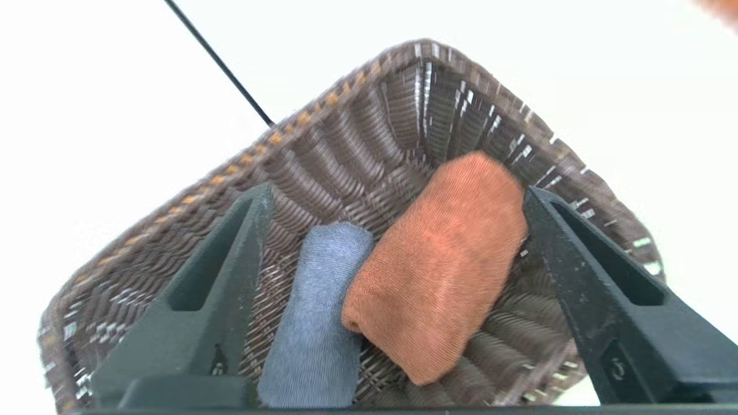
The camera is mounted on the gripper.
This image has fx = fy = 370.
**Report the depth value at the blue-grey cloth at pixel <317, 311>.
A: 39.9 cm
B: 22.7 cm**
B

**Of the orange-brown cloth at pixel <438, 265> and the point at <219, 247>, which has the smaller depth?
A: the point at <219, 247>
B: the orange-brown cloth at pixel <438, 265>**
A

**Does the point at <109, 315> appear closer to the camera than the point at <531, 125> in this picture?
A: Yes
B: No**
B

**Which lies at the greater depth: the point at <533, 178> or the point at <223, 139>?
A: the point at <223, 139>
B: the point at <533, 178>**
A

**Figure out whether the point at <489, 233> or the point at <237, 221> is nearer the camera.
A: the point at <489, 233>
B: the point at <237, 221>**
B

**What distance is there between the blue-grey cloth at pixel <317, 311> and the orange-brown cloth at pixel <438, 265>?
A: 8.0 cm
B: 14.0 cm
C: 4.6 cm**
A

**What's the spatial distance between the point at <237, 221> and the point at <531, 125>?
A: 8.9 cm
B: 16.4 cm**
B

